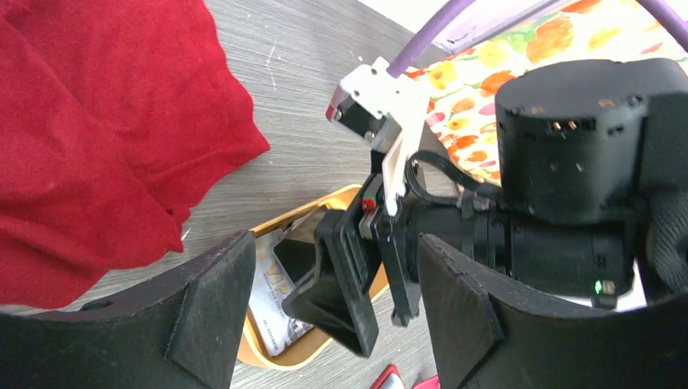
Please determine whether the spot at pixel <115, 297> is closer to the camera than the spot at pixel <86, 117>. yes
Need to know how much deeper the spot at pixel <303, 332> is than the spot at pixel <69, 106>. approximately 0.081 metres
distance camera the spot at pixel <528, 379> approximately 0.063 metres
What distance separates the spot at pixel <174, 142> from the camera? approximately 0.266 metres
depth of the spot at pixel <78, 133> approximately 0.207 metres
